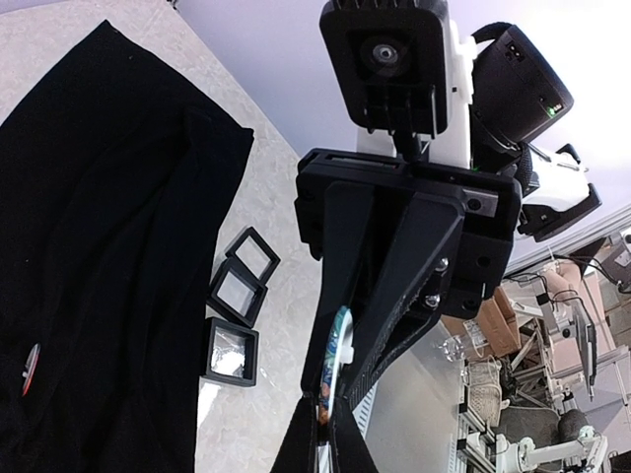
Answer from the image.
how far away is pixel x=143, y=184 from the camera in this shot
Give it in centimeters. Reply in plain English.
Maybe 38.3 cm.
Which is nearest the camera out of pixel x=402, y=115 and pixel x=26, y=332? Reply in plain English.
pixel x=402, y=115
Estimate depth: pixel x=169, y=399. Give it in centimeters. Reply in plain English.
The camera is 29.3 cm from pixel x=169, y=399.
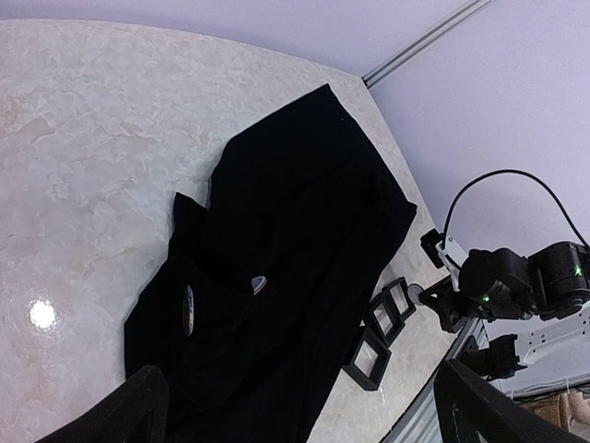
how far away is pixel x=35, y=308 from the camera in this shot
Give it in centimeters. Reply in plain English.
Maybe 20.5 cm.
Which is nearest the camera out of pixel x=213, y=49 and pixel x=88, y=173? Reply in plain English.
pixel x=88, y=173
Estimate depth: pixel x=404, y=104. Give it in centimeters. Reply in plain English.
The camera is 83.7 cm from pixel x=404, y=104.
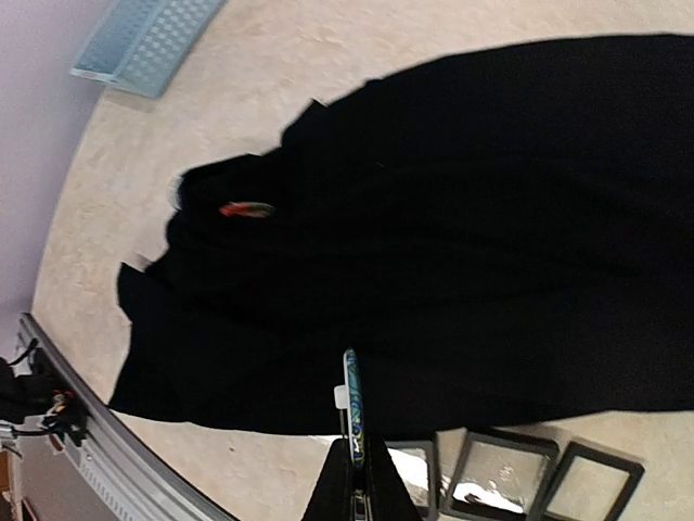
how far away is pixel x=579, y=83 from the camera in this shot
Give it in centimeters. Reply in plain English.
Maybe 24.6 cm.
Which is nearest the camera out of pixel x=297, y=252 and pixel x=344, y=77? Reply in plain English.
pixel x=297, y=252
Estimate depth: pixel x=113, y=310. Give it in centimeters. Reply in plain English.
The camera is 39.3 cm from pixel x=113, y=310.
